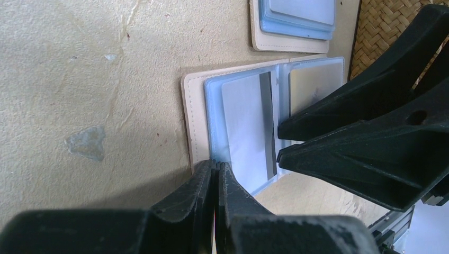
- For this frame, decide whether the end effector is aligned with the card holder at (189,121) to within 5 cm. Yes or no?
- yes
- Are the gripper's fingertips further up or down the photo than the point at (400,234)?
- up
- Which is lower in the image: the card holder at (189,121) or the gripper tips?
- the gripper tips
